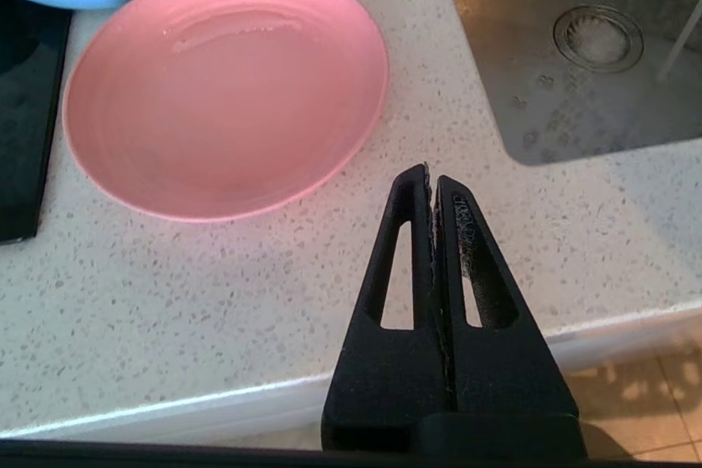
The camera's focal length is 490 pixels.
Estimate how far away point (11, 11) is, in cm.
36.9
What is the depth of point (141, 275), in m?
0.275
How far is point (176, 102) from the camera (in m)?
0.335
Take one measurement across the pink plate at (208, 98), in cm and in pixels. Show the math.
Physical span ≈ 20.3 cm
Edge pixels: (70, 145), (383, 40)
Apparent span = sqrt((383 - 70)^2 + (145 - 40)^2) = 330 px
